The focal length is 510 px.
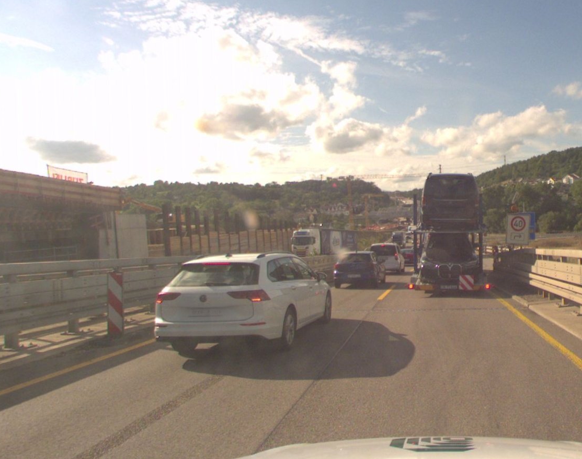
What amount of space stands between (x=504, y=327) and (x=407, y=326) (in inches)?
71.3

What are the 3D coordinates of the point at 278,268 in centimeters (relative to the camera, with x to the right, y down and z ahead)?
(-9, 59, 802)

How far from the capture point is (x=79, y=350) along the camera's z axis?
29.8ft

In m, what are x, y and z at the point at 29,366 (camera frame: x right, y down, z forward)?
(-3.34, 1.86, 8.00)

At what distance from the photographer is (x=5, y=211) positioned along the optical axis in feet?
122

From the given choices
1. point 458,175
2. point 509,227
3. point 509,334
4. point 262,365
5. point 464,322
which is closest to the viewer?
point 262,365

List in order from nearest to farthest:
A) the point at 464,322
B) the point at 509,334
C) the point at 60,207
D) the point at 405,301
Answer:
the point at 509,334 < the point at 464,322 < the point at 405,301 < the point at 60,207

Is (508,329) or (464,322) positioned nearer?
(508,329)

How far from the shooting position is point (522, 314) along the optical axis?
10.0m

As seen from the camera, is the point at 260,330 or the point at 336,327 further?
the point at 336,327

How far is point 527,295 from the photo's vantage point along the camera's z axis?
13.1m

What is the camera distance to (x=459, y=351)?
6823mm

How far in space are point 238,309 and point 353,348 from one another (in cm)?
182

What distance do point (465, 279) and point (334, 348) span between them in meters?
7.65

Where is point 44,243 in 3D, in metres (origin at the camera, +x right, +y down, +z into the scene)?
(-16.29, 1.00, 41.43)

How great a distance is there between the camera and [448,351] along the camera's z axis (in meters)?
6.86

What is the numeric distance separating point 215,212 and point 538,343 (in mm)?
52977

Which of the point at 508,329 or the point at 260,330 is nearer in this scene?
the point at 260,330

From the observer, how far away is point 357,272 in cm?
1920

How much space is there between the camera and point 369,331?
29.7 ft

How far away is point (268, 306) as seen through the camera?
7.11 metres

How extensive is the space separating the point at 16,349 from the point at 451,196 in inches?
431

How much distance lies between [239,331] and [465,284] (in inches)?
359
